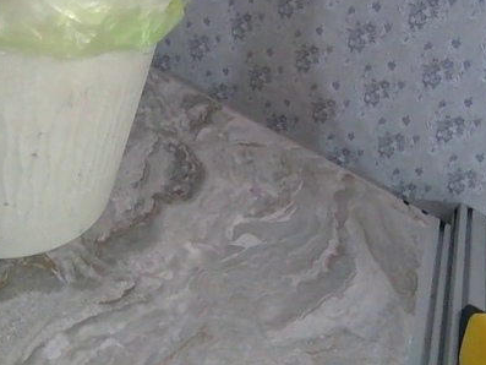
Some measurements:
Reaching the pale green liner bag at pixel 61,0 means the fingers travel 90 mm to the left, 37 mm up and 213 mm forward.
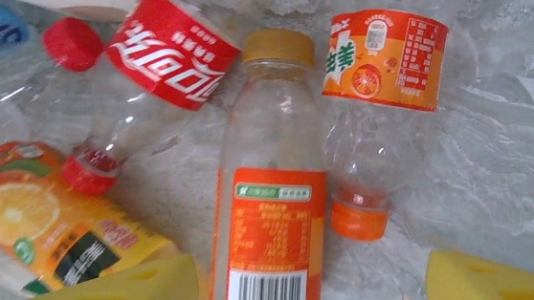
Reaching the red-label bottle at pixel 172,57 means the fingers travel 69 mm to the left, 24 mm up and 119 mm forward.
